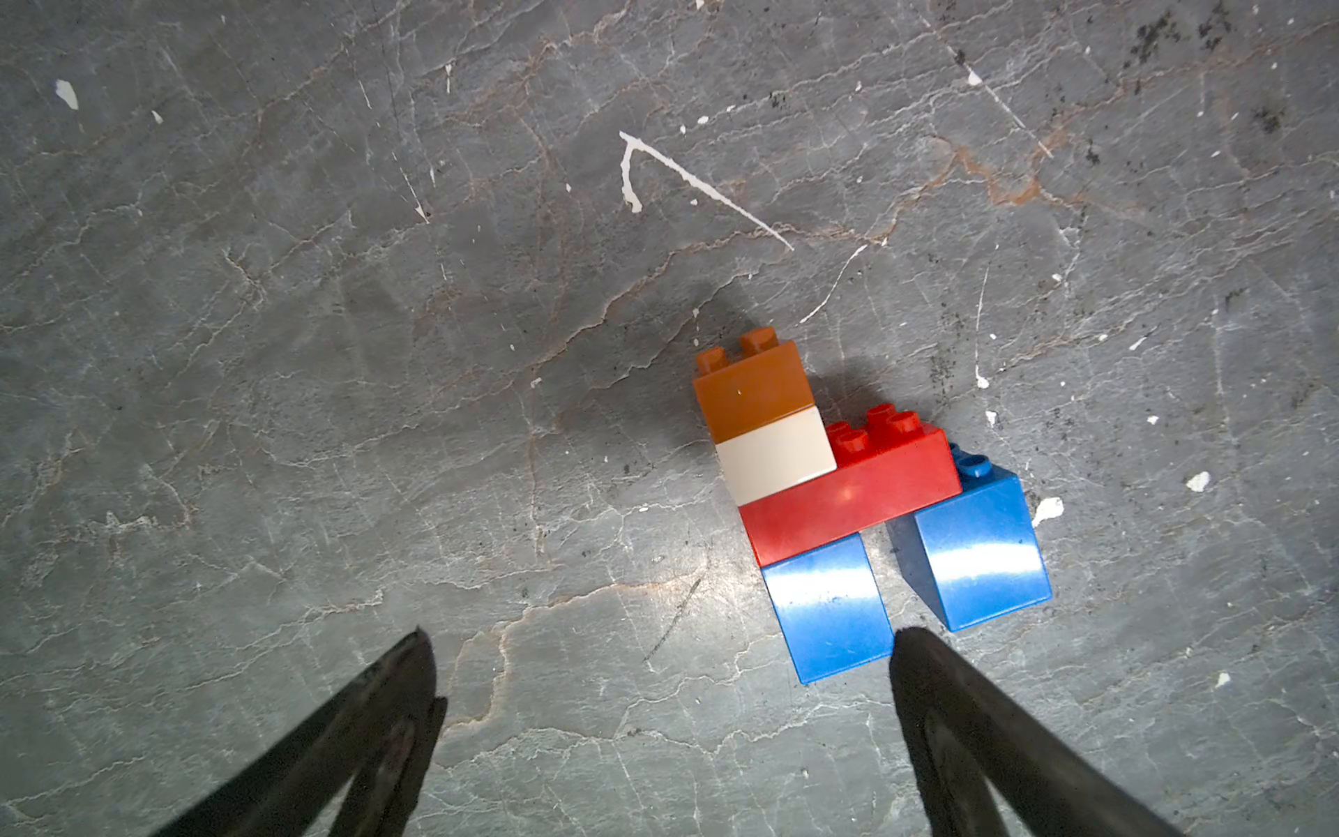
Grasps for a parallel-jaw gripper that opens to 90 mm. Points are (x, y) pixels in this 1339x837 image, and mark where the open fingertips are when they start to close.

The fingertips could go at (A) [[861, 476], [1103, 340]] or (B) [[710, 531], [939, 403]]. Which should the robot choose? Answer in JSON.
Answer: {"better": "B", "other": "finger_hits_object"}

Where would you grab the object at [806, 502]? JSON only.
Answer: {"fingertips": [[719, 511], [974, 412]]}

